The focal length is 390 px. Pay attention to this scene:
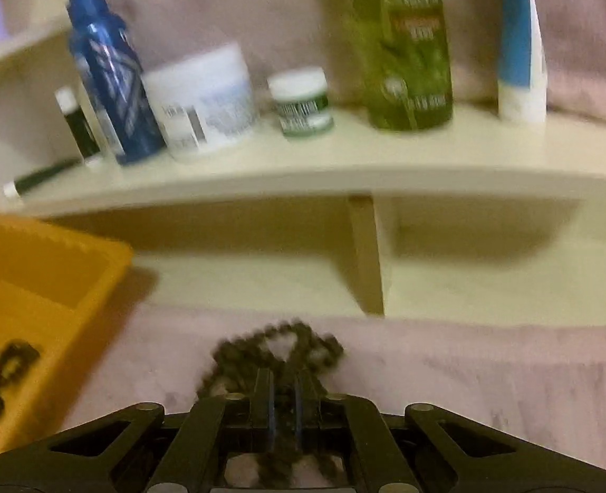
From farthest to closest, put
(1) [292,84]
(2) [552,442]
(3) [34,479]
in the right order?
1. (1) [292,84]
2. (2) [552,442]
3. (3) [34,479]

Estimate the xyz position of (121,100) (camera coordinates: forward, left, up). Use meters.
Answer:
(0.227, 0.117, 0.098)

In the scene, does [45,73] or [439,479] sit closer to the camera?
[439,479]

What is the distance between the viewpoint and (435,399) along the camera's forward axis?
0.176 meters

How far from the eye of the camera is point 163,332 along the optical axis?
0.255 metres

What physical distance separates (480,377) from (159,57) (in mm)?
280

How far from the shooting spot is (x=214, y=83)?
203 millimetres

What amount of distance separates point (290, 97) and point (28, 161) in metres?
0.296

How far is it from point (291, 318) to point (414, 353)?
0.080 metres

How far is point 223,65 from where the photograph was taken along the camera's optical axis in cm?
20.2

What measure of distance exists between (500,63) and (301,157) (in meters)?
0.121

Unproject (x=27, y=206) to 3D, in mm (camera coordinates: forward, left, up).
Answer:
(270, 227, 39)

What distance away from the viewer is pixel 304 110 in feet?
0.679

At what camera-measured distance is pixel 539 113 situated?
0.175m

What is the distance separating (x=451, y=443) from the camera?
66 millimetres

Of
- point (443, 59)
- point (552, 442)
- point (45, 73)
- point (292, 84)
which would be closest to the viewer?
point (552, 442)

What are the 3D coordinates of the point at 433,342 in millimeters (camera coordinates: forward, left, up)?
(205, -72, -51)

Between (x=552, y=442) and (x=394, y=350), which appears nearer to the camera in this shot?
(x=552, y=442)

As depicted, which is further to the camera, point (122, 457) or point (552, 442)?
point (552, 442)

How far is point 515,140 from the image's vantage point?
0.170 m

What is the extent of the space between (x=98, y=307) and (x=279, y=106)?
6.29 inches

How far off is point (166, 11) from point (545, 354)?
0.309m

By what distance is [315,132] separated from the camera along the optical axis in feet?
0.699
